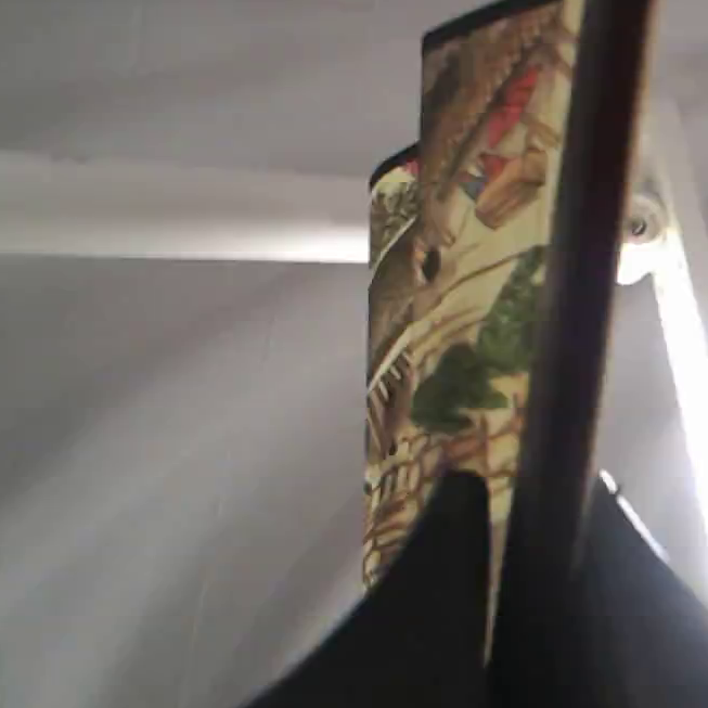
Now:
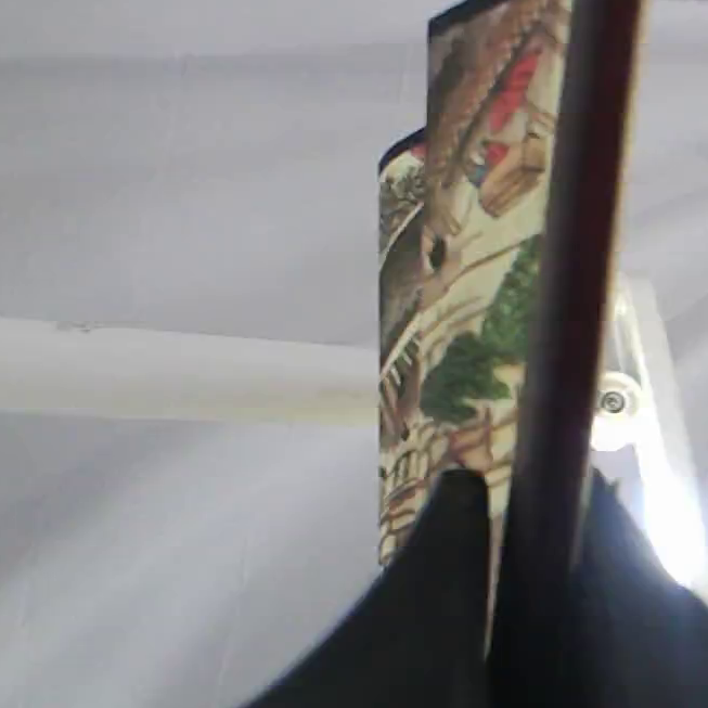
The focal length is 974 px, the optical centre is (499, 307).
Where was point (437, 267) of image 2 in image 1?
moved
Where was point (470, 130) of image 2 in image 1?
moved
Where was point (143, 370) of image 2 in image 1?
[136, 201]
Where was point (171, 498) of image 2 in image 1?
[150, 428]
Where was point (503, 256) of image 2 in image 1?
moved
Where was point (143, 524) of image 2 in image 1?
[123, 456]
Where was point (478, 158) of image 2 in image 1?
moved
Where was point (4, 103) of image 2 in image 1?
out of view
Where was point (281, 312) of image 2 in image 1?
hidden
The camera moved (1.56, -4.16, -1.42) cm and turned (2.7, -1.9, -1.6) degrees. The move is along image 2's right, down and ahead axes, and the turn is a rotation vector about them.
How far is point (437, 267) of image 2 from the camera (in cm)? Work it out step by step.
Match in image 1: it moved, so can't triangulate
Depth by eye ≈ 16.0 cm
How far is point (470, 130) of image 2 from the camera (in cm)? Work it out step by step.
Match in image 1: it moved, so can't triangulate
Depth by eye ≈ 15.1 cm
